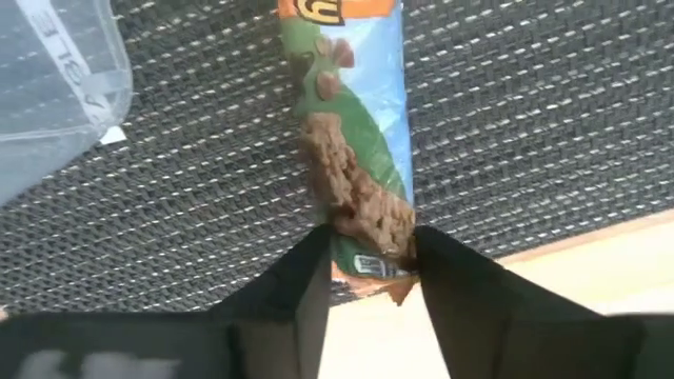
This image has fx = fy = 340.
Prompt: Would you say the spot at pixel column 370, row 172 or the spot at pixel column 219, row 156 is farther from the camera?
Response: The spot at pixel column 219, row 156

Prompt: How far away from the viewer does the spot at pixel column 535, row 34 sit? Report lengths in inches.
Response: 4.2 inches

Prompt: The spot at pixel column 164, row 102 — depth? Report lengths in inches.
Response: 4.4 inches

